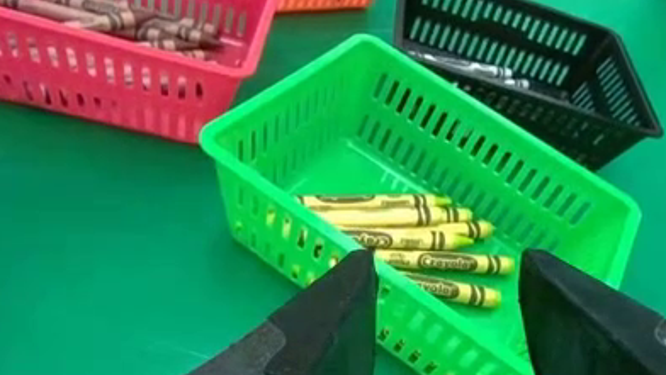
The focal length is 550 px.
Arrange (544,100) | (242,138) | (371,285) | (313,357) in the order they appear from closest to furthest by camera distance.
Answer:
1. (313,357)
2. (371,285)
3. (242,138)
4. (544,100)

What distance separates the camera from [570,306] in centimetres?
7.8

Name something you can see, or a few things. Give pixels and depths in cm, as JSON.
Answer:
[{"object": "green plastic basket", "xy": [593, 216], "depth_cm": 23.4}]

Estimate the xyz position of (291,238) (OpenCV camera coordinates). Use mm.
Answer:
(-14, 18, 201)

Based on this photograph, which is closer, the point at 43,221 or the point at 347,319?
the point at 347,319

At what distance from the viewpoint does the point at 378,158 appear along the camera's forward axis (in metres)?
0.284

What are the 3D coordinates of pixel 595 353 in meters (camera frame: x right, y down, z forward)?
(0.035, 0.022, 0.070)

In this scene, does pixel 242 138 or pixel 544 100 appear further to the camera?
pixel 544 100

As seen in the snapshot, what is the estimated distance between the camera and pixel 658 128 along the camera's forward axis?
280 mm

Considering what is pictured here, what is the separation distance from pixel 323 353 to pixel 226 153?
13.1cm

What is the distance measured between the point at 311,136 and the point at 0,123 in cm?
12.9

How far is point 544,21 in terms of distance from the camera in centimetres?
35.4

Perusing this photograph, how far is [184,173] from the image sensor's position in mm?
252

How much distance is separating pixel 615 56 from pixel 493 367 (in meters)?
0.250

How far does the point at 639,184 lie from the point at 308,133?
224 millimetres

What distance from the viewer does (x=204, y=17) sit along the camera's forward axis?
0.307 m

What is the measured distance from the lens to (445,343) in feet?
0.601

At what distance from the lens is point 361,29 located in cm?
36.5
